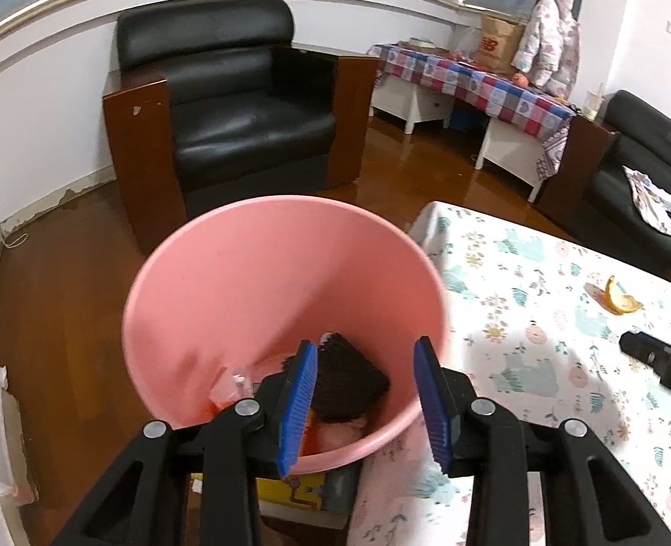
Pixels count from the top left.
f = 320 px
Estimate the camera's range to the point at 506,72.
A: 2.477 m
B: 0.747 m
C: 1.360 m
C
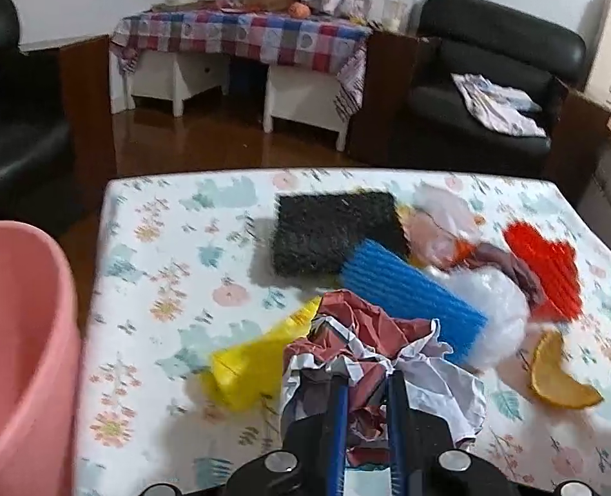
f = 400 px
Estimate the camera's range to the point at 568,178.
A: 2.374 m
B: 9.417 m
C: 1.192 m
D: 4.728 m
C
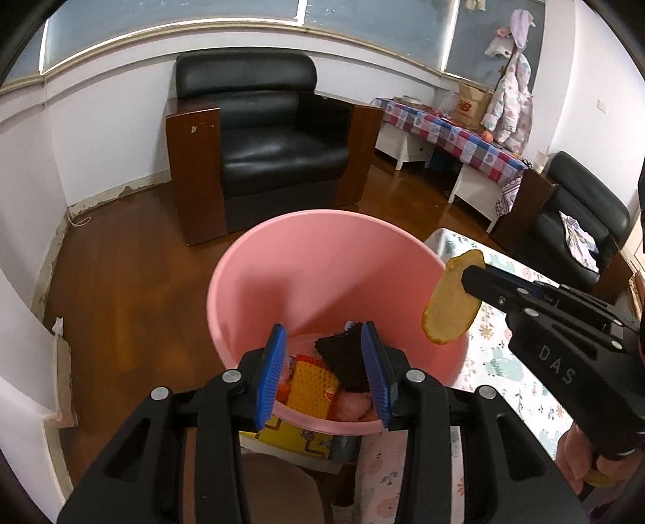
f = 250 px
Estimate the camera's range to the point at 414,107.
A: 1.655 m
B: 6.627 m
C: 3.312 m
A
